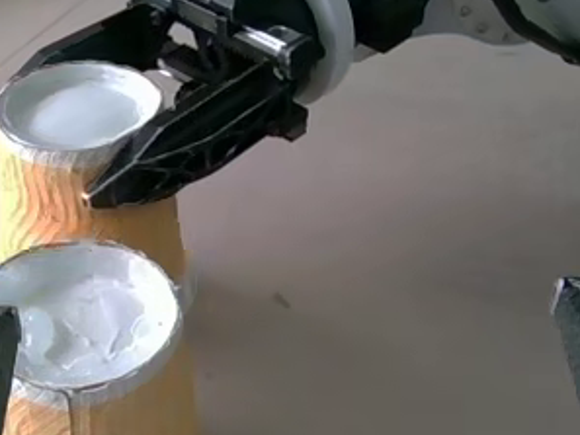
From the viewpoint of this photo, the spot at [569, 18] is 0.314 m away.
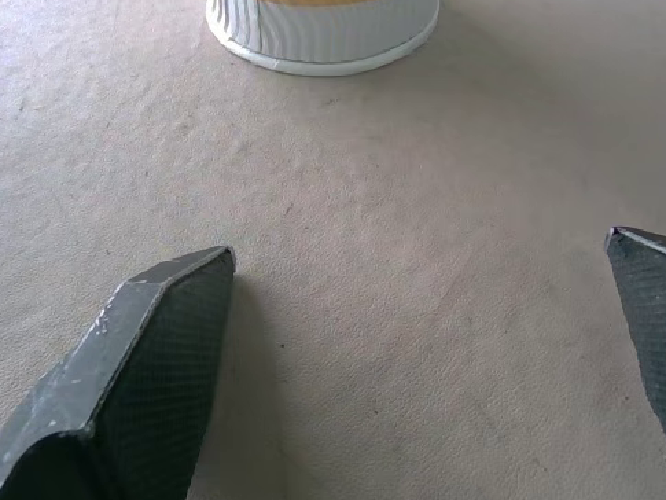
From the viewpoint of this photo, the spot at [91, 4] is 0.165 m away.
